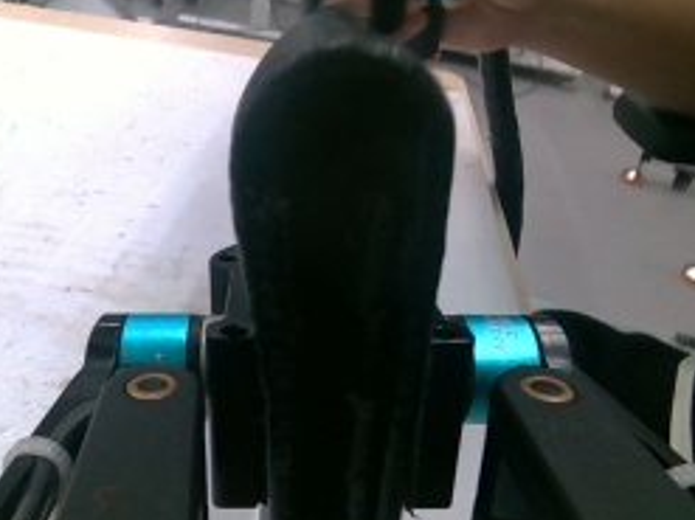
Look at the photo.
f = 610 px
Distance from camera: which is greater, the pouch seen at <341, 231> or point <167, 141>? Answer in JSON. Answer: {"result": "point <167, 141>"}
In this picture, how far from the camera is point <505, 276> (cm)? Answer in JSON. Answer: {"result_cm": 33.9}
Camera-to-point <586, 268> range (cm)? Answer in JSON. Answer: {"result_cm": 169.5}
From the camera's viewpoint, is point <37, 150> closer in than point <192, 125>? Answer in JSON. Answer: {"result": true}
